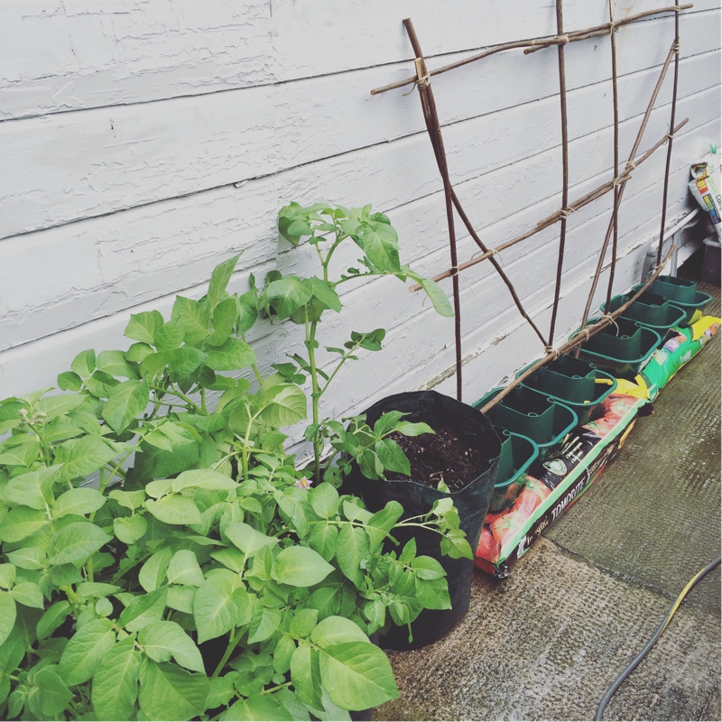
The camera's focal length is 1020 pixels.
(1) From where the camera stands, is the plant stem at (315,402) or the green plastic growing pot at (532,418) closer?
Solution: The plant stem
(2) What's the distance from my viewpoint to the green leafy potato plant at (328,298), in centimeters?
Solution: 188cm
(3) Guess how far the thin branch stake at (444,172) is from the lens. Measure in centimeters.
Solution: 229cm
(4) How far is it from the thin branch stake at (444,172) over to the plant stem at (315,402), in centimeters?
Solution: 63cm
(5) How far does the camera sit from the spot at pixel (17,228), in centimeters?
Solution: 172cm
